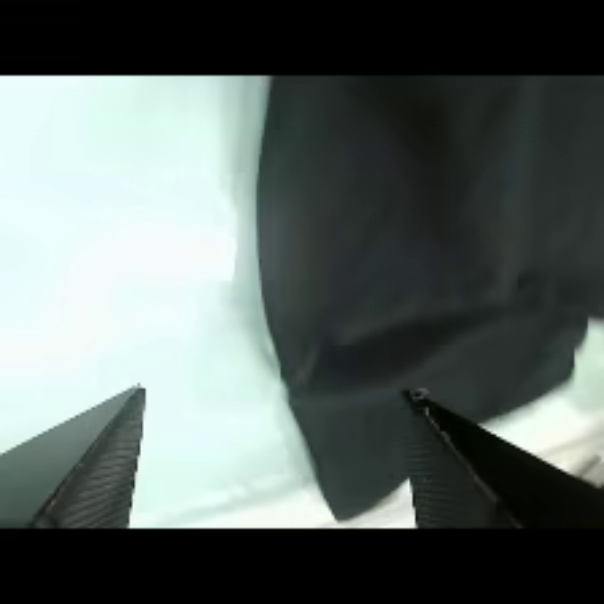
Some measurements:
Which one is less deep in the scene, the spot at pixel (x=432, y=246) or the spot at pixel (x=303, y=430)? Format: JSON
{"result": "spot at pixel (x=432, y=246)"}
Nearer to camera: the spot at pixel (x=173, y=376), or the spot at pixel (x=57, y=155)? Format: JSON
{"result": "spot at pixel (x=57, y=155)"}
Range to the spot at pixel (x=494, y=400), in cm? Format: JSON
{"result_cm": 42.2}
